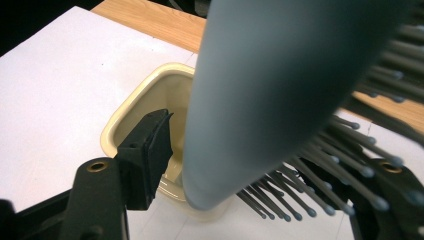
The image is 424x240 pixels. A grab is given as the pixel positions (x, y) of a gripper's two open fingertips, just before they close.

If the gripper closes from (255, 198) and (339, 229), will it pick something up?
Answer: Yes

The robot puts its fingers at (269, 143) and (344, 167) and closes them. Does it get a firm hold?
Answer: No

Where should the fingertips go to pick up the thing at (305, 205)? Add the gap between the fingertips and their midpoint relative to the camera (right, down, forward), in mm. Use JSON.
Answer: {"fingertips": [[291, 232], [300, 193]], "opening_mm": 26, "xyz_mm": [57, 62, 146]}

